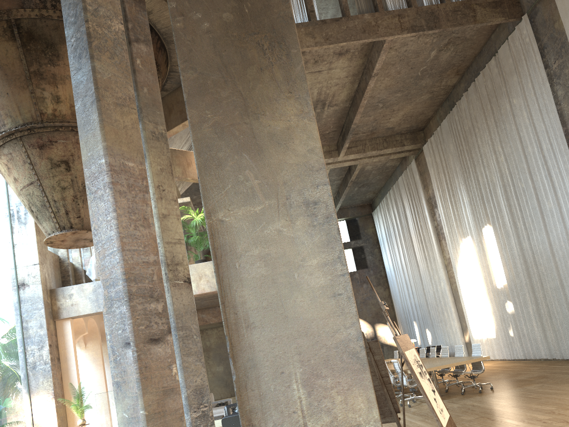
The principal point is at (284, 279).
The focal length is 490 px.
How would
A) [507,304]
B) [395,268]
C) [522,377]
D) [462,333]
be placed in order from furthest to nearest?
1. [395,268]
2. [462,333]
3. [507,304]
4. [522,377]

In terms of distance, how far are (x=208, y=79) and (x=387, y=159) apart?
1740 centimetres

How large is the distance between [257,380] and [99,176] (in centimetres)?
191

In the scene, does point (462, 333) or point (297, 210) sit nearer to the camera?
point (297, 210)

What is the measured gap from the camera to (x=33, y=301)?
10589 millimetres

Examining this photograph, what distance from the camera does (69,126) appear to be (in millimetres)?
6145

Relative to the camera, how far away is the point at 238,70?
4301mm

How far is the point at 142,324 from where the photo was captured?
3195mm

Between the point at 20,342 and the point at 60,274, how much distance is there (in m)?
30.4

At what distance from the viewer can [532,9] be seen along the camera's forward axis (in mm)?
12111

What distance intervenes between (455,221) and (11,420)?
40.5 metres

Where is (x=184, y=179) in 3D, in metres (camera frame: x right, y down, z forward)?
(-2.17, -2.17, 10.61)

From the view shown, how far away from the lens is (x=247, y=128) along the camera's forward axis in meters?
4.22

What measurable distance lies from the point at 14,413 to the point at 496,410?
4350 cm

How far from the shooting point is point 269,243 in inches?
160

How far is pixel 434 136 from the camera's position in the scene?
1851 centimetres

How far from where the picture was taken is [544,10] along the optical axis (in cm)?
1170

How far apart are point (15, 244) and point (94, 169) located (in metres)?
8.70

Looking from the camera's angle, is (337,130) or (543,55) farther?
(337,130)

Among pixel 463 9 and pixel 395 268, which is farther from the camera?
pixel 395 268

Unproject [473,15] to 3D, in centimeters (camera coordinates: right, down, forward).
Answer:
(480, -669, 1239)

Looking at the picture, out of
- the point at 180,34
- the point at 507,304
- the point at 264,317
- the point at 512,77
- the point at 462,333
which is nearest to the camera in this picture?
the point at 264,317

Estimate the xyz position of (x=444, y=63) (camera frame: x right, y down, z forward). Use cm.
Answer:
(493, -664, 1502)
